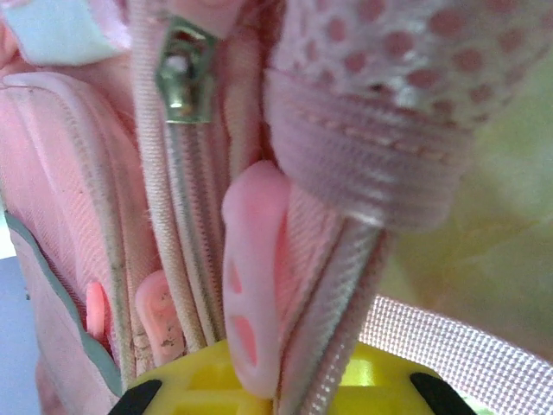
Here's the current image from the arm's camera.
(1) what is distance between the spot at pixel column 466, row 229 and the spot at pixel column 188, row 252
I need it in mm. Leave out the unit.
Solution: 70
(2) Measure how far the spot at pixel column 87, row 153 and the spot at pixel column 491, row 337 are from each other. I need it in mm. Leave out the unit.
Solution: 129
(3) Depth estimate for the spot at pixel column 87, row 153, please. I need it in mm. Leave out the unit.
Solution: 108
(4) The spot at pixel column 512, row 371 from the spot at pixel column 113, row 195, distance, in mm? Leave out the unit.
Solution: 122
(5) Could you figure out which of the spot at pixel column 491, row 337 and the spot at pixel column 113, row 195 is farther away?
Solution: spot at pixel column 113, row 195
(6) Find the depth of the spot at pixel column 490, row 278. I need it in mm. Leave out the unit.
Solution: 82
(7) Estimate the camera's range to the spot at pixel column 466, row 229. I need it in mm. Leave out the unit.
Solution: 84
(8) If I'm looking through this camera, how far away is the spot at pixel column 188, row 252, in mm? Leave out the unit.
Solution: 84
